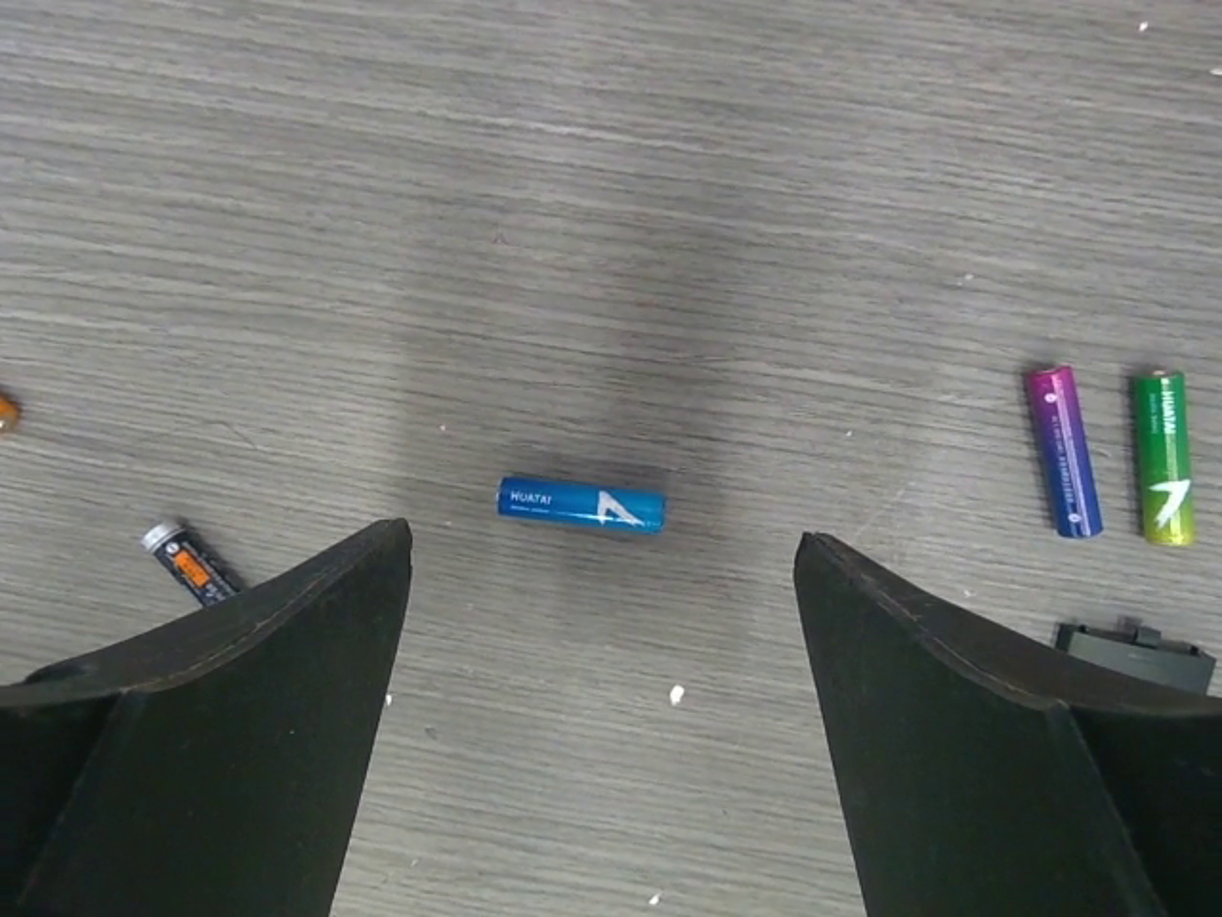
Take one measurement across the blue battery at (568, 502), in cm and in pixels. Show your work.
Physical size ≈ 4.3 cm
Edge pixels: (497, 494), (665, 515)
Apparent size = √((665 − 497)² + (515 − 494)²) = 169 px
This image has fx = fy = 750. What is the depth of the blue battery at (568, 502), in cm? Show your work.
Depth = focal length × physical size ÷ apparent size = 750 × 4.3 ÷ 169 = 19.1 cm
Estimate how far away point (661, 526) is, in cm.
18.9
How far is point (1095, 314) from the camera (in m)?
0.187
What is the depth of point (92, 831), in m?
0.062
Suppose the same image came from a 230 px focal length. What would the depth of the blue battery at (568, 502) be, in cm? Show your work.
Depth = focal length × physical size ÷ apparent size = 230 × 4.3 ÷ 169 = 5.9 cm
